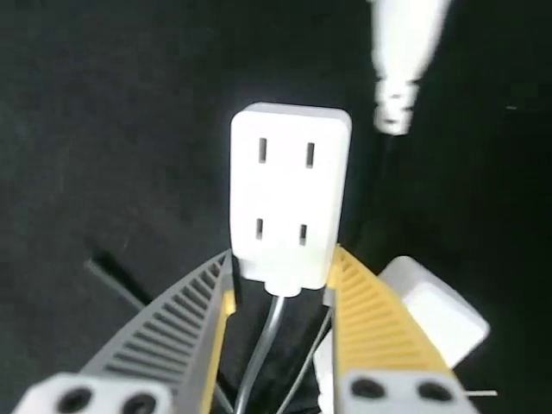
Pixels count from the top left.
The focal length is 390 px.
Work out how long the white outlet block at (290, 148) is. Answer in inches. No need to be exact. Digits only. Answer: 2
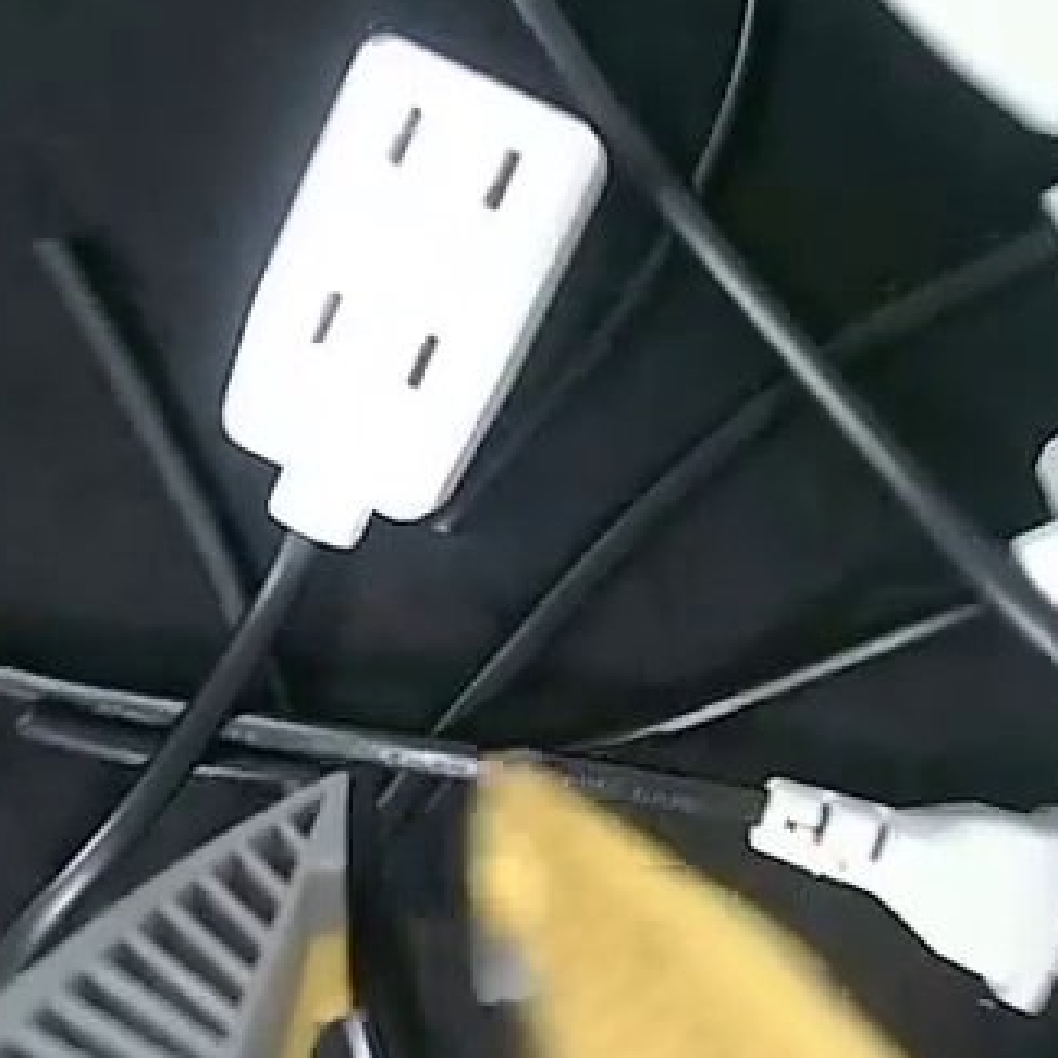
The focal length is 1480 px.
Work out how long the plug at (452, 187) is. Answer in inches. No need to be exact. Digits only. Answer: 2
